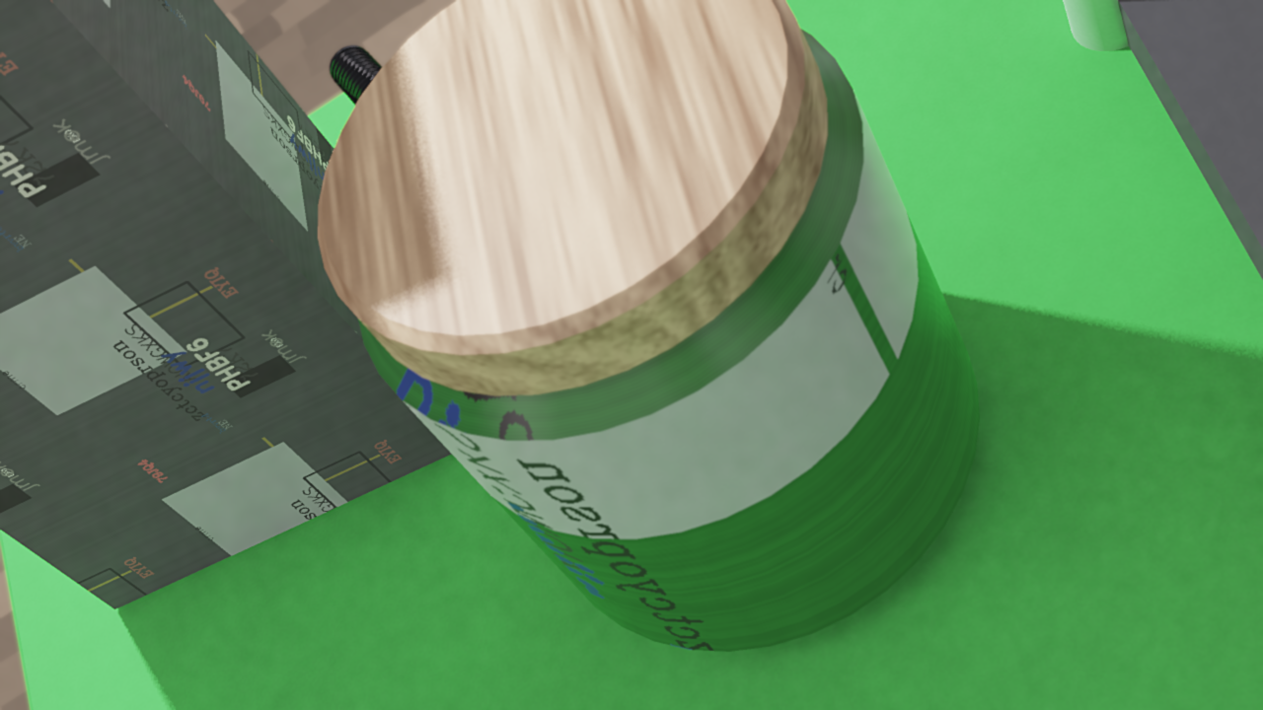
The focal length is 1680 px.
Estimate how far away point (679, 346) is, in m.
0.240
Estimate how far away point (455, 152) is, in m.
0.259
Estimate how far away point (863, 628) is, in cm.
30.1
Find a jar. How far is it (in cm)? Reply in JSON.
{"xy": [658, 306], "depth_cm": 23.1}
